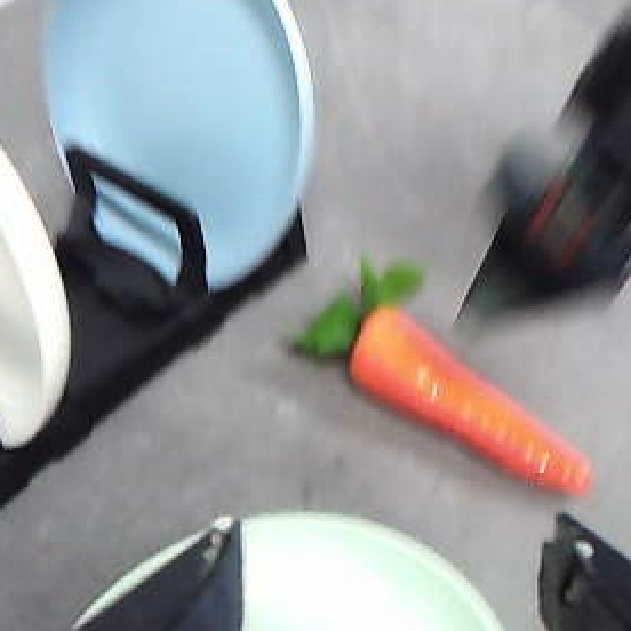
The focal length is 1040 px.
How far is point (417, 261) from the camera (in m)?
0.63
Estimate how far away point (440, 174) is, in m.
0.68
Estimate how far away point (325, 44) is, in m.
0.80
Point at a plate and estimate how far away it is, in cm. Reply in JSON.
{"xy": [179, 78], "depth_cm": 58.7}
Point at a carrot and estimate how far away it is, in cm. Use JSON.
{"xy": [403, 364], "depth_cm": 53.0}
